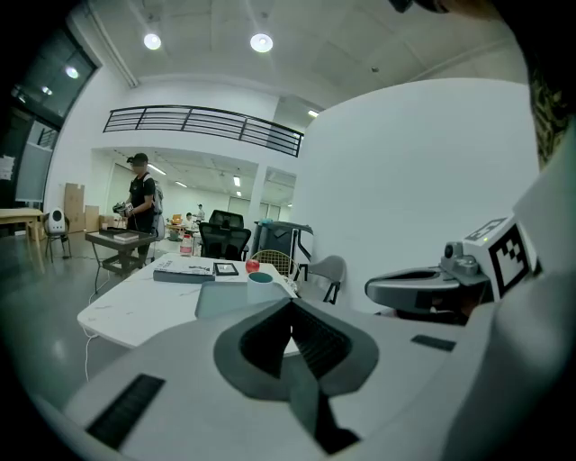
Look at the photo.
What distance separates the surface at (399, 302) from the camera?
4.4 inches

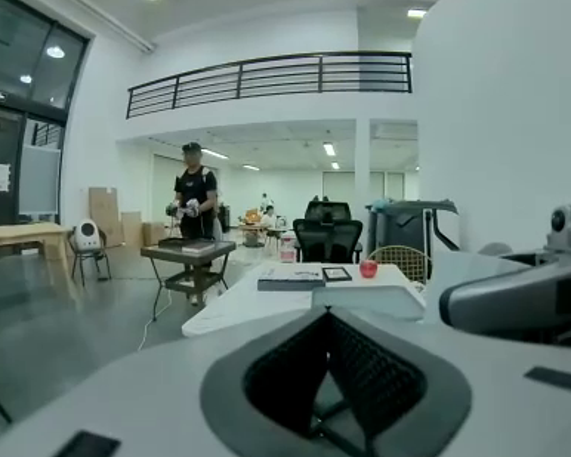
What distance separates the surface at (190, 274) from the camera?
82.8 inches

